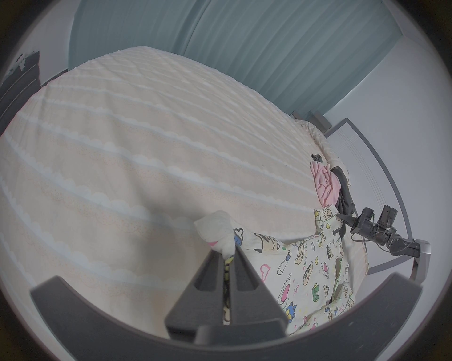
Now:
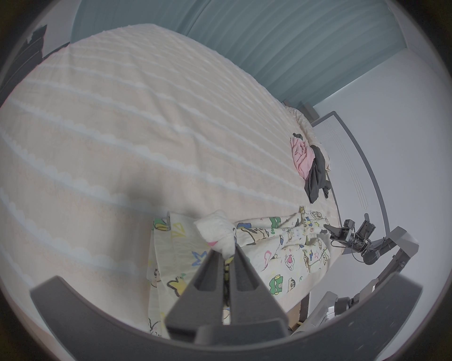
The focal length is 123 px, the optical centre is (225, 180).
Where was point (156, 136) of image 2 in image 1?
[138, 248]
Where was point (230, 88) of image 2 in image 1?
[237, 116]
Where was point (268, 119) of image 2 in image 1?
[285, 147]
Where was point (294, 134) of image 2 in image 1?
[312, 156]
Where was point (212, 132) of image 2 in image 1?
[220, 207]
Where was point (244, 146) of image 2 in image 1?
[265, 211]
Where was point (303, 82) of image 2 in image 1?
[311, 91]
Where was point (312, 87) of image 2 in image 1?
[320, 94]
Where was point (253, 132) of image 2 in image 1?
[273, 178]
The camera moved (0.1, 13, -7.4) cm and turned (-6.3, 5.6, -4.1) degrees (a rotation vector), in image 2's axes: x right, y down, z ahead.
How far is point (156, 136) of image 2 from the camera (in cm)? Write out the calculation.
Match in image 1: (138, 248)
Lens distortion: too large to triangulate
Depth: about 18.1 cm
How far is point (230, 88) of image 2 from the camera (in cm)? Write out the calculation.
Match in image 1: (237, 116)
Lens distortion: too large to triangulate
Depth: about 44.1 cm
